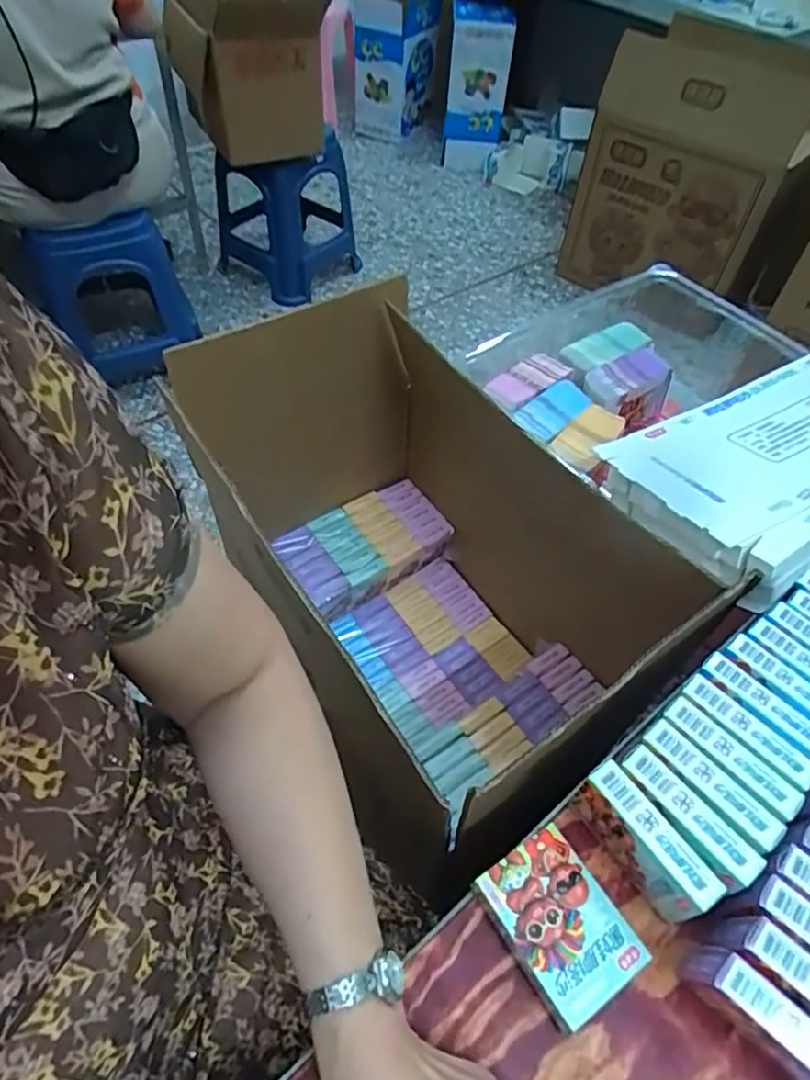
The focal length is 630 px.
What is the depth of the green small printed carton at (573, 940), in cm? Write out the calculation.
Opposite edges: (508, 854), (615, 998)
Real span ≈ 11.3 cm
Span in the image = sqrt((615 - 508)^2 + (998 - 854)^2) = 179 px
Depth = focal length * real span / span in the image = 630 * 11.3 / 179 = 39.8 cm
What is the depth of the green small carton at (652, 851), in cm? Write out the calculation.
Opposite edges: (588, 777), (706, 912)
Real span ≈ 11.5 cm
Span in the image = sqrt((706 - 588)^2 + (912 - 777)^2) = 179 px
Depth = focal length * real span / span in the image = 630 * 11.5 / 179 = 40.5 cm
